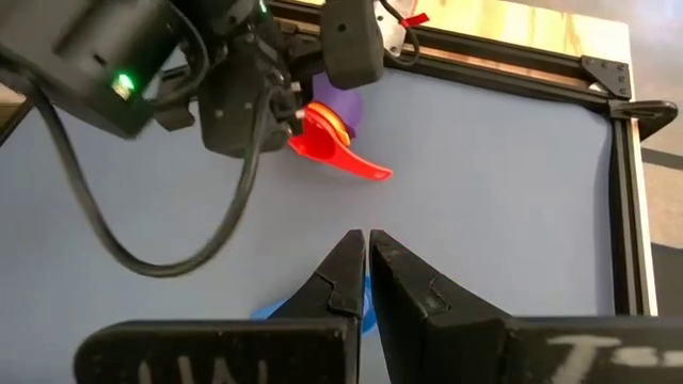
<question>does the surface at (393, 326) sit closer to the lens than the surface at (352, 196) does</question>
<answer>Yep.</answer>
<question>Determine whether the surface at (569, 18) is located at a distance greater than 9 inches from the camera.</question>
<answer>Yep.</answer>
<question>How far does the surface at (34, 253) lie from the point of view of this shot (inches)?</question>
<answer>14.8 inches.</answer>
<question>Along the viewing direction, how far away is the surface at (318, 211) (inches)?</question>
<answer>15.7 inches.</answer>
